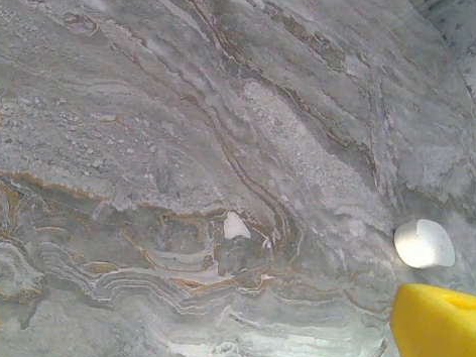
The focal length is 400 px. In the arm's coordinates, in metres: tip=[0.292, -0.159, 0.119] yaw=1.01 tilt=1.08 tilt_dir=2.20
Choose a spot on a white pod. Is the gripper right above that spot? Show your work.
White pod: at (423, 243)
Going straight down, the gripper lands at: (53, 341)
Offset right in the image ≈ 0.286 m
Offset up in the image ≈ 0.085 m
Image right, in the arm's axes = (cos(yaw), sin(yaw)) = (cos(1.01), sin(1.01)) = (0.532, 0.847)
Image up, in the arm's axes = (-sin(yaw), cos(yaw)) = (-0.847, 0.532)
Move = offset right * image right + offset up * image up = 0.286 * (0.532, 0.847) + 0.085 * (-0.847, 0.532) = (0.080, 0.287) m
Goal = tip + move = (0.292, -0.159) + (0.080, 0.287) = (0.372, 0.128) m
Length of the move = sqrt(0.080^2 + 0.287^2) = 0.298 m
Lined up (within 0.02 m)? 0.298 >= 0.02, so no
